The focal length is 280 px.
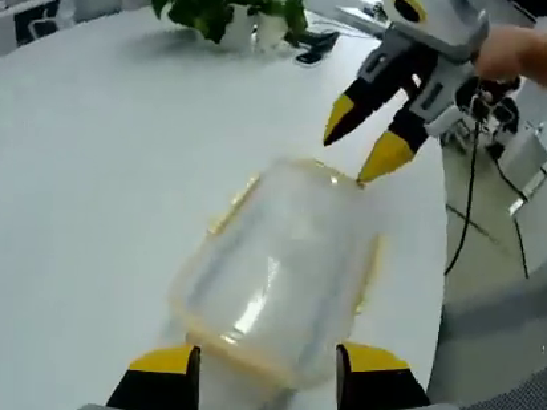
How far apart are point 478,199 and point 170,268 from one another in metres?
2.749

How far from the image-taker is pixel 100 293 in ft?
0.636

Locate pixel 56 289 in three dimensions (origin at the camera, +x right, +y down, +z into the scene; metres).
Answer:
(-0.188, 0.071, 0.181)

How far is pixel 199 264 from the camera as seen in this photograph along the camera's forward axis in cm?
23.9

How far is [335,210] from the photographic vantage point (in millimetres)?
328

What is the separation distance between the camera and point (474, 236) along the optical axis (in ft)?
5.709

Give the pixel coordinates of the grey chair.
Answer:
(529, 358)

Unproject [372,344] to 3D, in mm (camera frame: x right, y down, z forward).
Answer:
(91, 129, 226)

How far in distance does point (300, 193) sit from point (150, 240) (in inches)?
7.00

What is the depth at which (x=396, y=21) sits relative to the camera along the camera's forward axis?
0.181 m

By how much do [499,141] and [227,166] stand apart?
4021mm

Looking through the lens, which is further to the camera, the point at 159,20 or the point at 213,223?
the point at 159,20

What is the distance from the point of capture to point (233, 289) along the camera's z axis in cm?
23.2

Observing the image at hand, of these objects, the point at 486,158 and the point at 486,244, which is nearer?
the point at 486,244

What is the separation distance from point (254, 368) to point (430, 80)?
0.265 m

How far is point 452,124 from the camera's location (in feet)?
0.590

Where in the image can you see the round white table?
(37,186)

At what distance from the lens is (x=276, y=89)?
0.507 meters

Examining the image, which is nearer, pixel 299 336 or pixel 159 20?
pixel 299 336
